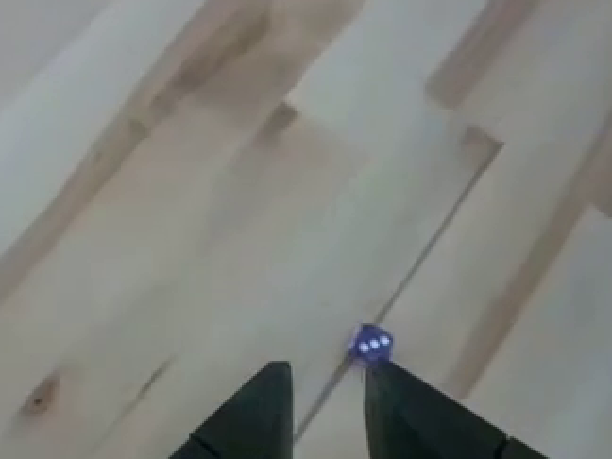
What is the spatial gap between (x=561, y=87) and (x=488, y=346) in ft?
0.419

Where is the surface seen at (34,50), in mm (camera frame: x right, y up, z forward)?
(-116, 76, 260)

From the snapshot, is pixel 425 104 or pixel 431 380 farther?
pixel 425 104

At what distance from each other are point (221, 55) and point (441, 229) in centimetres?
12.0

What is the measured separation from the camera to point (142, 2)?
27.5 cm

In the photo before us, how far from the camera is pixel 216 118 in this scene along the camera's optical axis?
26.0cm

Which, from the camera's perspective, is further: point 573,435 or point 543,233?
point 543,233

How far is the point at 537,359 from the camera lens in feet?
0.795

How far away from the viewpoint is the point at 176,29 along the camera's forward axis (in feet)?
0.895

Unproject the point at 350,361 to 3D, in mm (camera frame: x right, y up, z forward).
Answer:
(17, -51, 232)

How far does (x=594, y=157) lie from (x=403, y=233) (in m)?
0.096

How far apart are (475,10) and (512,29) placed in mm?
20

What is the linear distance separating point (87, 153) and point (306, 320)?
0.365 feet

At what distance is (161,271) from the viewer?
23.5 cm

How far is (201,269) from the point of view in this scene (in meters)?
0.237

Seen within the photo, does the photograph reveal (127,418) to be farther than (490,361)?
No

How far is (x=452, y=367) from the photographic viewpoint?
0.237 metres

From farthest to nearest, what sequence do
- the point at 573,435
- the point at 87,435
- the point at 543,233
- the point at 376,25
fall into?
the point at 376,25 > the point at 543,233 > the point at 573,435 > the point at 87,435

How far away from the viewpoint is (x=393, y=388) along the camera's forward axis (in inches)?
3.60

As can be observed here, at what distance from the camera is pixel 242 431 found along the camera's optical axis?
74 mm

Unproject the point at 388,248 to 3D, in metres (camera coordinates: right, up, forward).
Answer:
(0.033, -0.008, 0.250)

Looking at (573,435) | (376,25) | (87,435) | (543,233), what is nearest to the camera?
(87,435)
